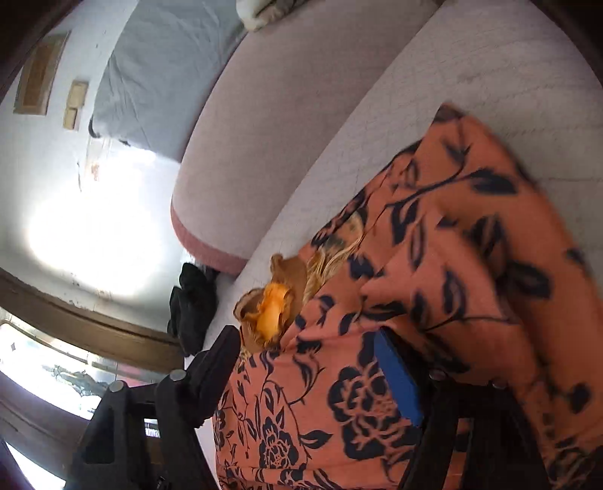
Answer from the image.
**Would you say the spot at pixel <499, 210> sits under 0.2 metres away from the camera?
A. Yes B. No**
A

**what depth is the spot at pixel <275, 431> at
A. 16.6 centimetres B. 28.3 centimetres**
A

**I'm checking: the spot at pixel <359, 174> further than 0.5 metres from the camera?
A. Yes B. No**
B

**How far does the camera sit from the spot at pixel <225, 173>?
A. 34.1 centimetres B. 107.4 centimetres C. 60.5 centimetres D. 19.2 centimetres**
A

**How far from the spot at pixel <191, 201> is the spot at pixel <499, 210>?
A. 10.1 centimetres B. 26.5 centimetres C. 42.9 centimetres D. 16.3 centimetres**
C

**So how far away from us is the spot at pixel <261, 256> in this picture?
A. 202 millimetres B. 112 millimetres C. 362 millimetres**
C

